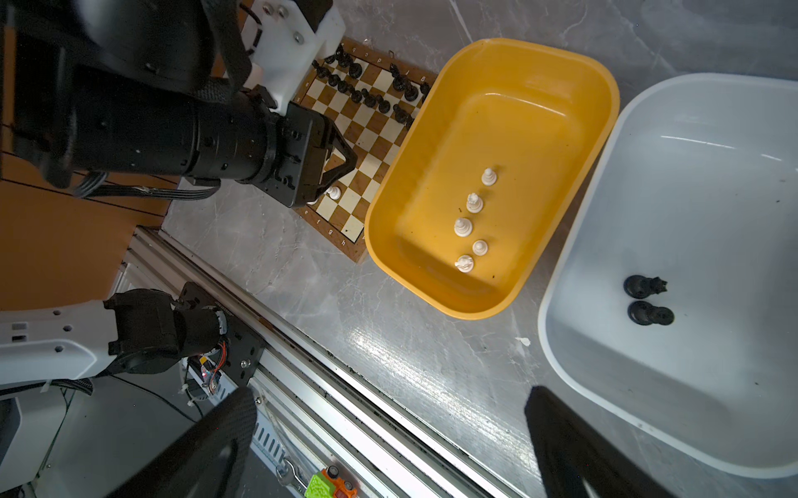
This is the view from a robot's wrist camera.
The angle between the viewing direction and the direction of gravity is 22°.
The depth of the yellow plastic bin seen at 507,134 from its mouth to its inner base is 62 mm.
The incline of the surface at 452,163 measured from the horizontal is 1°.
